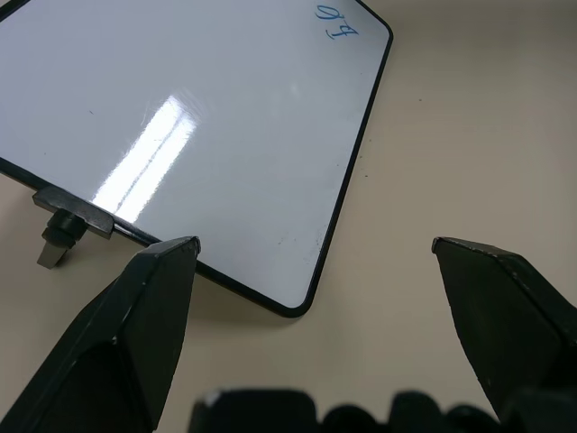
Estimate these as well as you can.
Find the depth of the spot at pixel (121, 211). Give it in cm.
About 15.5 cm from the camera.
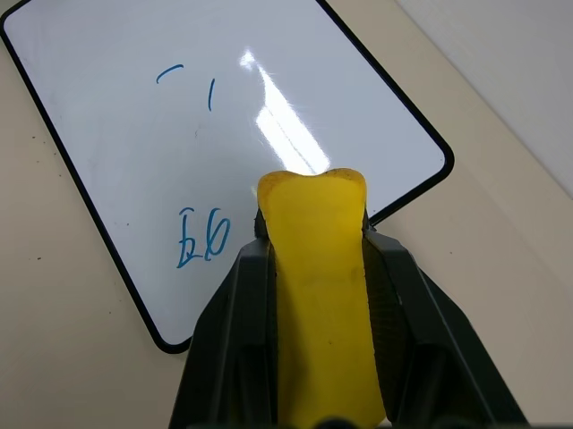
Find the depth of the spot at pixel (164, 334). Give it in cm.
About 19.2 cm from the camera.
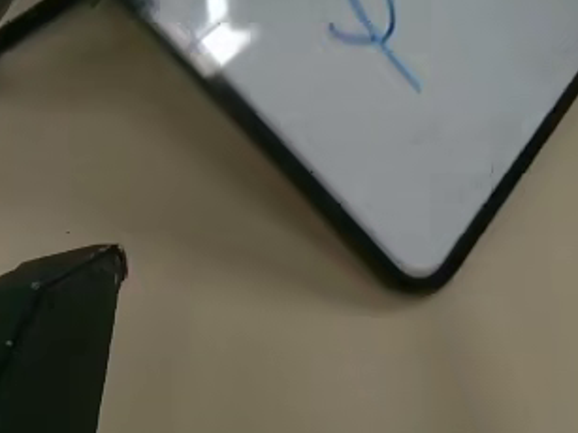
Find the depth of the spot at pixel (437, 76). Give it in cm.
About 18.8 cm from the camera.
